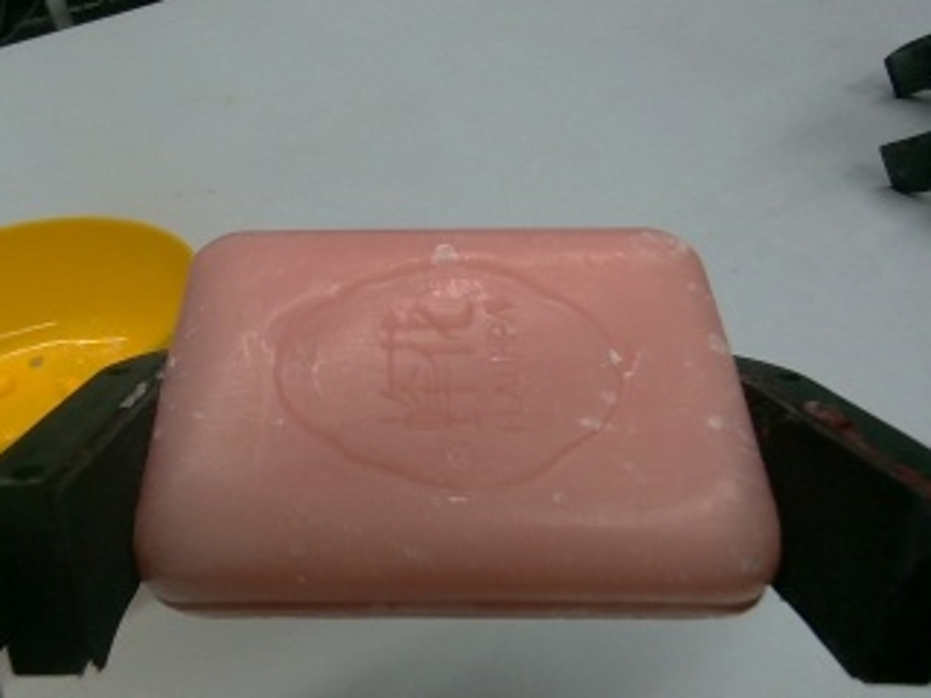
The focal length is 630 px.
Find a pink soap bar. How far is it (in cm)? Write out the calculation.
Pixel: (452, 443)
Endpoints: (158, 423), (749, 423)
Size in the image = 749 - 158 = 591 px
True size ~ 7.2 cm
Depth = focal length * true size / size in the image = 630 * 7.2 / 591 = 7.7 cm
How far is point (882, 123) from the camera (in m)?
0.293
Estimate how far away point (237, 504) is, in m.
0.071
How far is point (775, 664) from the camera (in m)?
0.157
